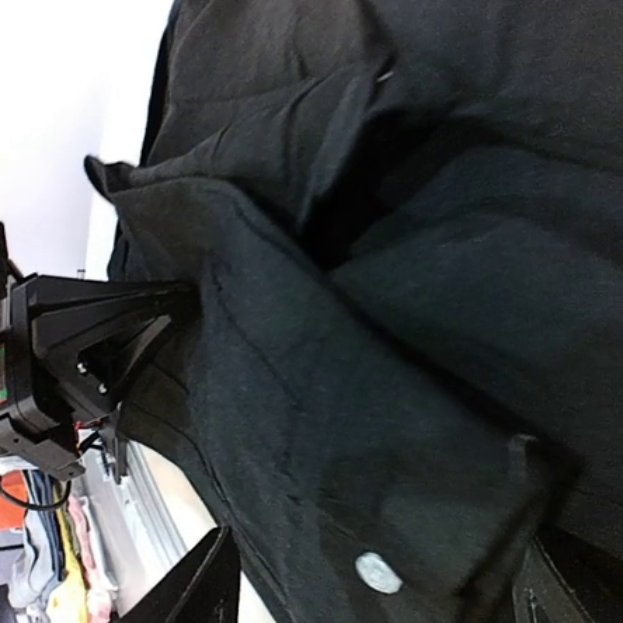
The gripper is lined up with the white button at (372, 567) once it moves 0.0 inches to the left and 0.8 inches down.
